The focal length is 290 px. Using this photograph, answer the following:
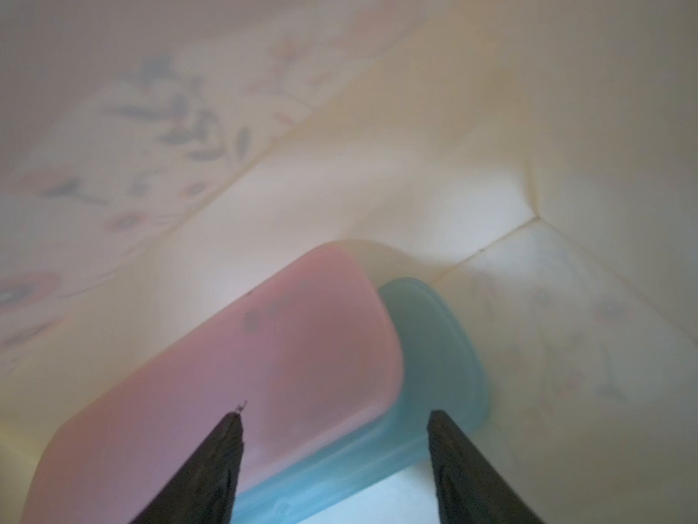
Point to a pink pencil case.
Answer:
(285, 354)

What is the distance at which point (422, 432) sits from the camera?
14.7cm

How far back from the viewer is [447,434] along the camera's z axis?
8.4cm

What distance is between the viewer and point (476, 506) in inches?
2.62

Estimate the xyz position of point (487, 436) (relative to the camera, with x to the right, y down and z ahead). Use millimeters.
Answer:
(65, 77, 142)

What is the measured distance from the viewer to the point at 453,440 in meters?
0.080

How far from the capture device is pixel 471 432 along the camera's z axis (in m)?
0.145

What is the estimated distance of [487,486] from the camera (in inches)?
2.62

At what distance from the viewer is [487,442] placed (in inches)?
5.55

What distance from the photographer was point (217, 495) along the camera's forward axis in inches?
3.02

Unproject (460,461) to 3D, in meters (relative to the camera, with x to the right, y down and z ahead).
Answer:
(0.027, 0.046, 0.075)

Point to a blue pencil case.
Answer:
(435,345)
